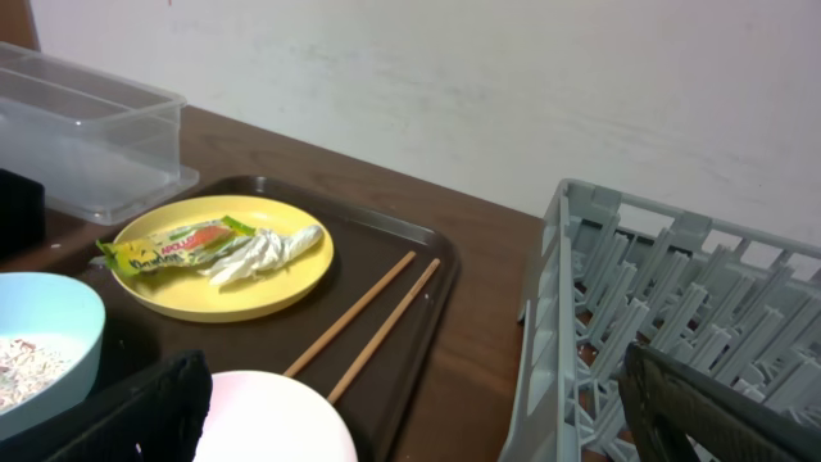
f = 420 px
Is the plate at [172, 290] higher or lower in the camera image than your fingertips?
higher

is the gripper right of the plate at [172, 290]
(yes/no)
yes

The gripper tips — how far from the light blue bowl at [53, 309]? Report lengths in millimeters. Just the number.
307

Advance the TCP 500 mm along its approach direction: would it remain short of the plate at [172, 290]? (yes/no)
no

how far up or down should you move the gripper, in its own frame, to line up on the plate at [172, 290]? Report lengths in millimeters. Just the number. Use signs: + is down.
113

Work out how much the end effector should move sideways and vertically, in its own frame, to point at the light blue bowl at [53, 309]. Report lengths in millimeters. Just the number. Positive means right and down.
-244, 97

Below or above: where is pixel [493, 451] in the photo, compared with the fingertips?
below

